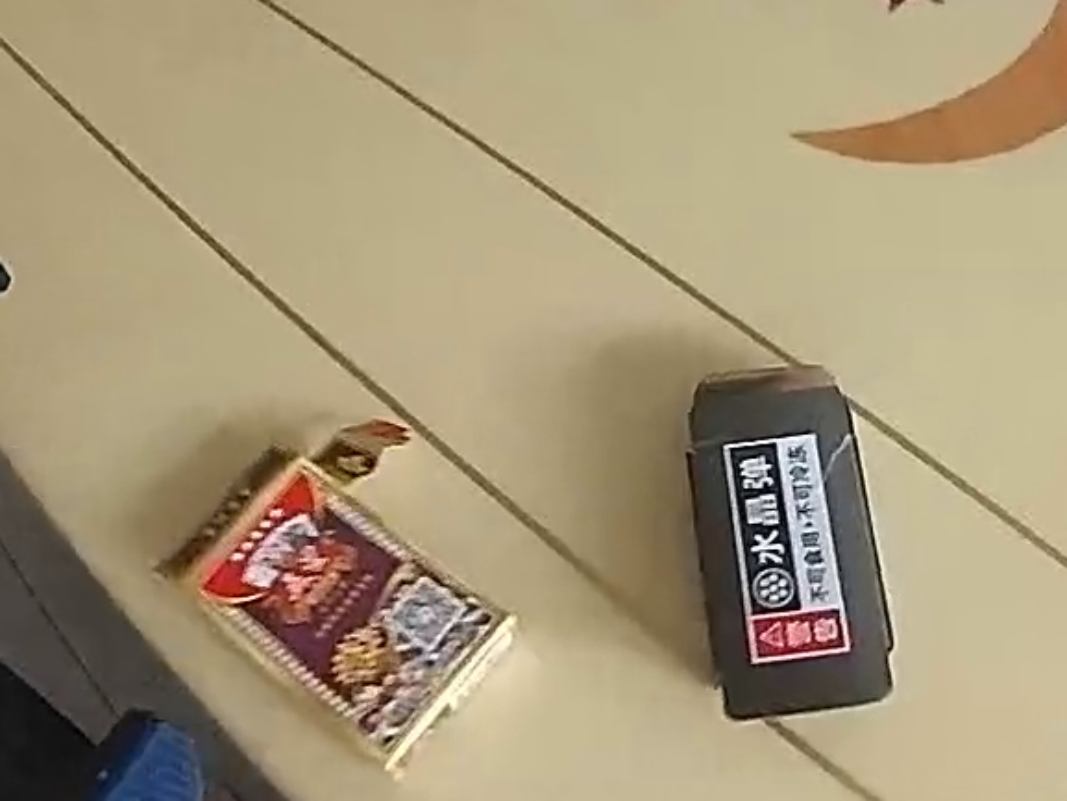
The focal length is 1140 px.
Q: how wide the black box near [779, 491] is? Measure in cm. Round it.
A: 5
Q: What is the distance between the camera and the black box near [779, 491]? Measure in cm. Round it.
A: 33
